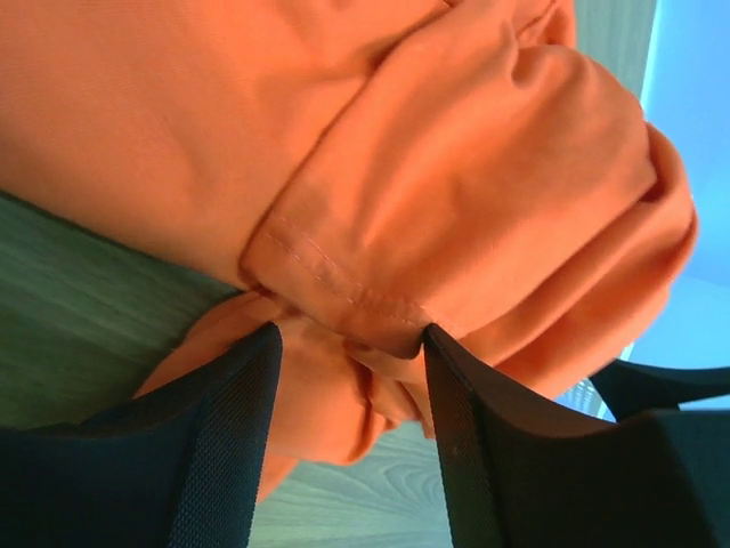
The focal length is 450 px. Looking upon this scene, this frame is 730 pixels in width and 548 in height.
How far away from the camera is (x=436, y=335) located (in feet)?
0.437

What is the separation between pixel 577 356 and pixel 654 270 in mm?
46

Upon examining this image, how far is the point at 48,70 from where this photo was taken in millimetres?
76

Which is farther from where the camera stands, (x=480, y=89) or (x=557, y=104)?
(x=557, y=104)

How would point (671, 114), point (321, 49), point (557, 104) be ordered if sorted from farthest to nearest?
point (671, 114) > point (557, 104) > point (321, 49)

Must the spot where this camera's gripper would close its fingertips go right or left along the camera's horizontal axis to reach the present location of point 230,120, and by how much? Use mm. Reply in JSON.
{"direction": "left", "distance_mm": 26}

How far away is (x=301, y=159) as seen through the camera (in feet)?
0.398

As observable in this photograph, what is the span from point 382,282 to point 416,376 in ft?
0.133

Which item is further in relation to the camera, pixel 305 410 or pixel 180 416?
pixel 305 410

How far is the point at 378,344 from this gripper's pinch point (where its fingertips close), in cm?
1.3

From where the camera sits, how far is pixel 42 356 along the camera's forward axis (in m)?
0.100

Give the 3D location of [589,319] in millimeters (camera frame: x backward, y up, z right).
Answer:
(-168, -15, 84)

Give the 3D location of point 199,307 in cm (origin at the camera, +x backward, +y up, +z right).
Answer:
(-13.0, -0.8, -4.9)

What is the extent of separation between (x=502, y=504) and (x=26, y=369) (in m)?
0.102

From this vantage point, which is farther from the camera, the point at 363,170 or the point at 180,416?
the point at 363,170

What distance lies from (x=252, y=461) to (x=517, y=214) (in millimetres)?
110

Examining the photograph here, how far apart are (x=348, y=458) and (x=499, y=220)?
0.131 m

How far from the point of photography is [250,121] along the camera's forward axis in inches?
4.21

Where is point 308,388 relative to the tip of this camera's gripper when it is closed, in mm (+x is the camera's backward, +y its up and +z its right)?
(-19, -25, -17)

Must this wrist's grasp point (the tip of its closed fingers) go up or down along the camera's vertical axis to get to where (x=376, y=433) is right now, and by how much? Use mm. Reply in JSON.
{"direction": "down", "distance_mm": 57}

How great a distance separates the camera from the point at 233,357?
0.364 feet

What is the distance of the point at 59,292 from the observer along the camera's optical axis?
0.323 feet

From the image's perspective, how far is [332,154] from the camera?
126 millimetres

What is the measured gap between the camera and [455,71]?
0.475ft

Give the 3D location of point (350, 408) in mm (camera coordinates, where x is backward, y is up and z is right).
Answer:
(-194, -56, -8)

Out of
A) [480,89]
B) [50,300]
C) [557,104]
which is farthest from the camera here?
[557,104]

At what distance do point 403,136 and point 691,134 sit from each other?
25.50 inches
